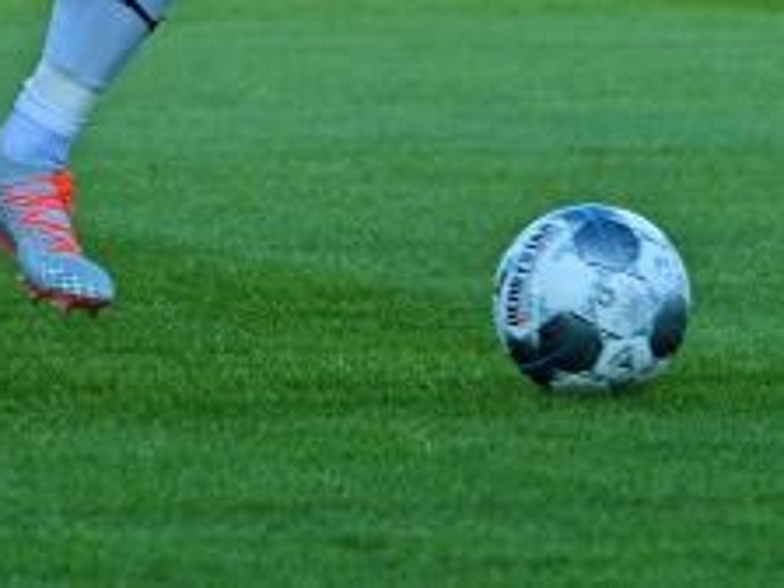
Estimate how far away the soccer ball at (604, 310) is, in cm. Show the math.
Opposite edges: (492, 300), (692, 300)
Physical size ≈ 27.3 cm
Size in the image = 692 - 492 = 200 px
Focal length ≈ 9990 px
Depth = focal length · physical size / size in the image = 9990 · 27.3 / 200 = 1363.6 cm
